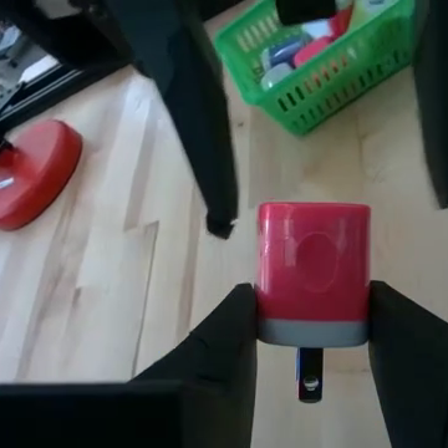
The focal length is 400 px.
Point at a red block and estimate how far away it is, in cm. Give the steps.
Location: (311, 266)
Edges: (311, 349), (313, 202)
Size in pixels = √((313 - 311)² + (349 - 202)²) = 147 px
True size ≈ 3.3 cm
Distance from the camera = focal length · true size / size in pixels = 400 · 3.3 / 147 = 9.0 cm
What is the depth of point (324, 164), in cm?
28.2
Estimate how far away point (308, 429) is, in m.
0.203
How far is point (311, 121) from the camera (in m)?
0.295
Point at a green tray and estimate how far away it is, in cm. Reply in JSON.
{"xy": [331, 62], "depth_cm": 26.2}
